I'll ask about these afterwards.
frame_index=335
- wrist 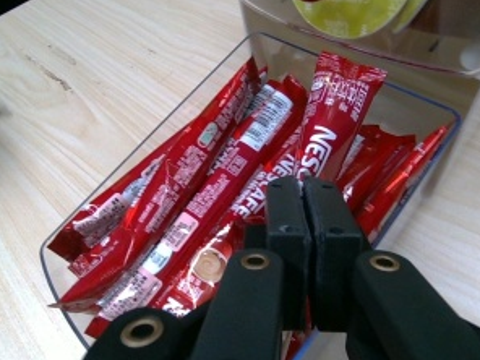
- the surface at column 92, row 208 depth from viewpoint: 0.167m
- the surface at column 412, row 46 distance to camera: 0.132m
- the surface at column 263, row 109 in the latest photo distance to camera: 0.182m
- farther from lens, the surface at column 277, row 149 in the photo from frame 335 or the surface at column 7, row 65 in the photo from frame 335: the surface at column 7, row 65 in the photo from frame 335
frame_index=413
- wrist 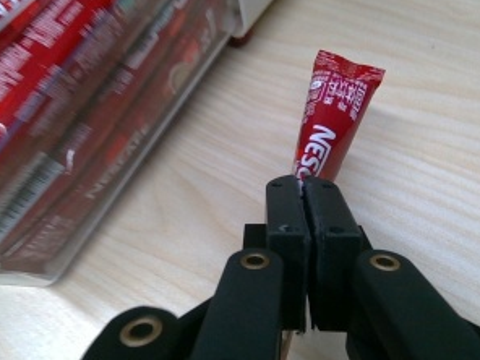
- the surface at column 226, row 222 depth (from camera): 0.152m
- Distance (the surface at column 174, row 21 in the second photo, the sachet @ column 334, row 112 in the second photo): 0.074m
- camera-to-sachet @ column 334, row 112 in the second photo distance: 0.113m
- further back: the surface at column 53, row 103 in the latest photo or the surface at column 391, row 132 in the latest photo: the surface at column 391, row 132 in the latest photo
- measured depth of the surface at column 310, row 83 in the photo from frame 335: 0.188m
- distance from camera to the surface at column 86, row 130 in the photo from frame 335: 0.298m
